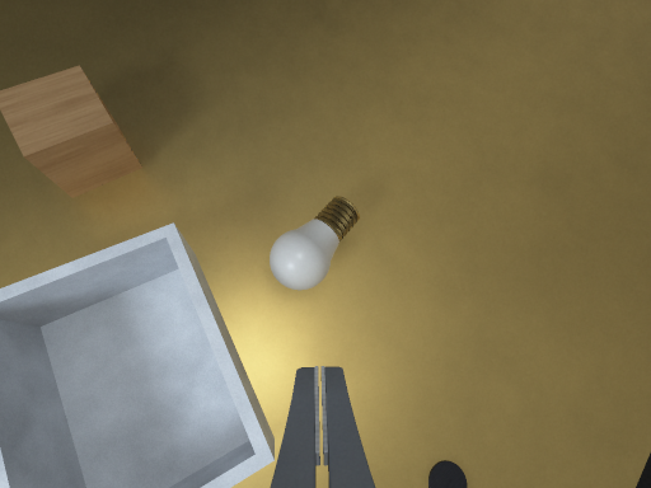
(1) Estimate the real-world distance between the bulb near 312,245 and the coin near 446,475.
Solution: Close to 6.8in.
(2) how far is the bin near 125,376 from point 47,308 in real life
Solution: Looks like 2.4in.
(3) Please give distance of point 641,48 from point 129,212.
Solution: I get 23.0in.
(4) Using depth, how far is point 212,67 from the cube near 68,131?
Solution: Approximately 5.7in.
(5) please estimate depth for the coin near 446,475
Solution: Around 8.8in.
